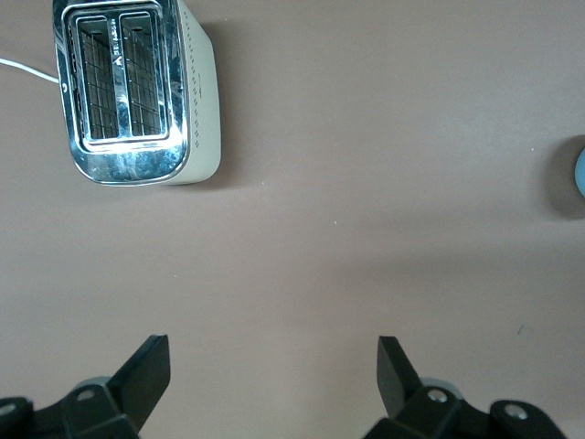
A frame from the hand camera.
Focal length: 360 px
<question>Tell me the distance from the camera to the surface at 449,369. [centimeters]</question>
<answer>62.1</answer>
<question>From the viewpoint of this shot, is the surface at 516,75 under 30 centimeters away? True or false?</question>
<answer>False</answer>
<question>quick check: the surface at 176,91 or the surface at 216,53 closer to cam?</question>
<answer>surface at 176,91</answer>
